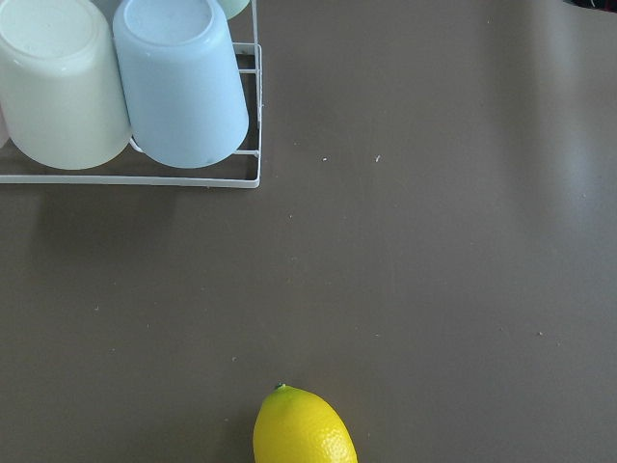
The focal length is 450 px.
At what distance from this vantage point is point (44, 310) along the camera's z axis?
1.113ft

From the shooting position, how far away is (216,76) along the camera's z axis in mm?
243

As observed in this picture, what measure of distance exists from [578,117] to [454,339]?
0.251m

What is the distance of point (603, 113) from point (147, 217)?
1.424 feet

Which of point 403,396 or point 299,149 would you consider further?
point 299,149

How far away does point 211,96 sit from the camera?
250mm

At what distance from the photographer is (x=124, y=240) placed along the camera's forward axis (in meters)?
0.358

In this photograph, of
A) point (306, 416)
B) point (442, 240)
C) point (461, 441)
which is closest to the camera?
point (306, 416)

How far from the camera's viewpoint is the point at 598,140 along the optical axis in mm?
424

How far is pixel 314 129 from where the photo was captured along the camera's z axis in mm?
399

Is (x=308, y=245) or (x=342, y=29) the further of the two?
(x=342, y=29)

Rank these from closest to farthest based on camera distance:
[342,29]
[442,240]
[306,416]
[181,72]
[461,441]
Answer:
1. [181,72]
2. [306,416]
3. [461,441]
4. [442,240]
5. [342,29]

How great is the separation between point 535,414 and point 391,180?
22.2 centimetres

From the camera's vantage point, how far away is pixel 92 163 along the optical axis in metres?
0.287

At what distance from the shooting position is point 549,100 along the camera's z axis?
43.0cm

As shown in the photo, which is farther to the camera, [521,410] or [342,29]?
[342,29]

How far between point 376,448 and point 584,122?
1.162 ft

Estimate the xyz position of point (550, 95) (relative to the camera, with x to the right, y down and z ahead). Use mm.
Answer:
(234, -134, 432)

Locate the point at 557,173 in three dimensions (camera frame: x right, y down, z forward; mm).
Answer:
(228, -56, 411)

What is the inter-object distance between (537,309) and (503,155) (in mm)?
140

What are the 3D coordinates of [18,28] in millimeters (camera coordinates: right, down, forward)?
(-141, -100, 216)

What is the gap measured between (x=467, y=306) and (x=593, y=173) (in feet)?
0.595

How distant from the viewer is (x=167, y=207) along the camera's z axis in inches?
14.50
